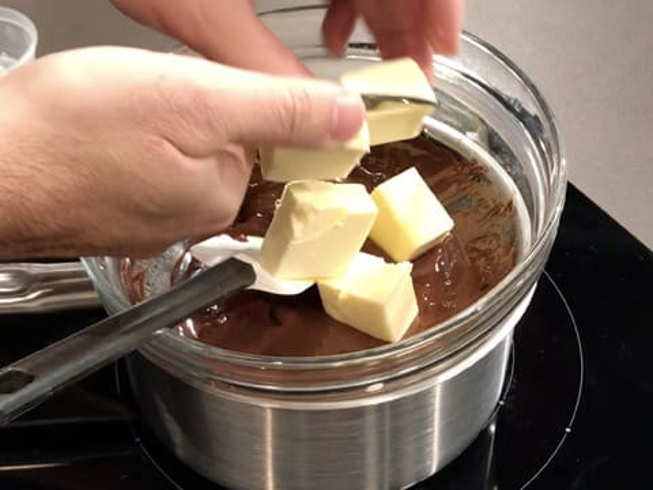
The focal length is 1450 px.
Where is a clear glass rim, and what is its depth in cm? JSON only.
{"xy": [421, 338], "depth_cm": 55.7}
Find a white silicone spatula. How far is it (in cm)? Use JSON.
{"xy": [249, 256], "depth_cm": 63.7}
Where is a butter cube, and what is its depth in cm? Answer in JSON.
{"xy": [317, 229], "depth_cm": 59.7}
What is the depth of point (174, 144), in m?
0.534
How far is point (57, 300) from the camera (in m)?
0.658
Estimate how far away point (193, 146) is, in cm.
53.5
